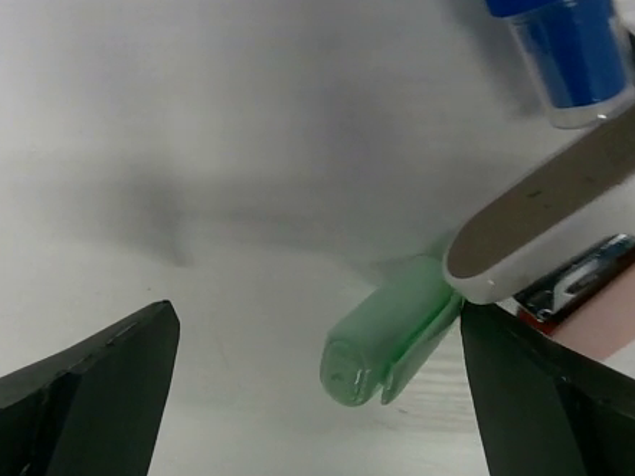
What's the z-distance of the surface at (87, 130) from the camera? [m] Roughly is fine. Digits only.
0.15
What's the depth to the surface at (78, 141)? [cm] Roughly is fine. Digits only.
15
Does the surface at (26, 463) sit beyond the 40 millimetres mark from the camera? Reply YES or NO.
YES
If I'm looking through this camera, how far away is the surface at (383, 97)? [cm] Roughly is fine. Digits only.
13
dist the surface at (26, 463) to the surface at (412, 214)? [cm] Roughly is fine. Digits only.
10
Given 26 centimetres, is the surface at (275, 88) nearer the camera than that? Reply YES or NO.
YES
